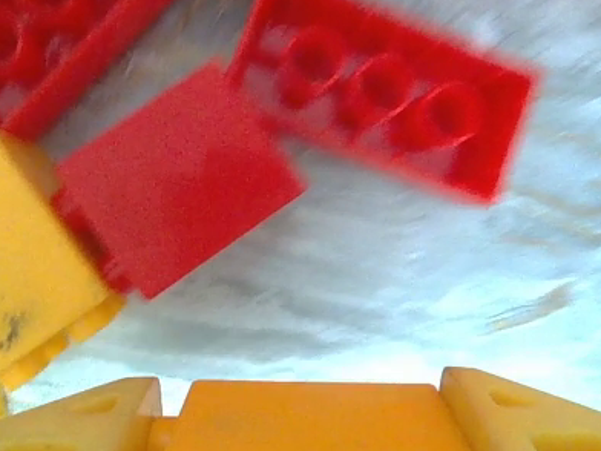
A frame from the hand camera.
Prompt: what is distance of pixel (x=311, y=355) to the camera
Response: 15.0 centimetres

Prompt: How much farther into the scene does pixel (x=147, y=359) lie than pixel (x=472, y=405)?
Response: 6.8 centimetres

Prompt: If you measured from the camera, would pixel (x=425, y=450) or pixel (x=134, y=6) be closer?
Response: Pixel (x=425, y=450)

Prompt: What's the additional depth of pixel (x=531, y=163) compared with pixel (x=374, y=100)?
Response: 2.5 centimetres

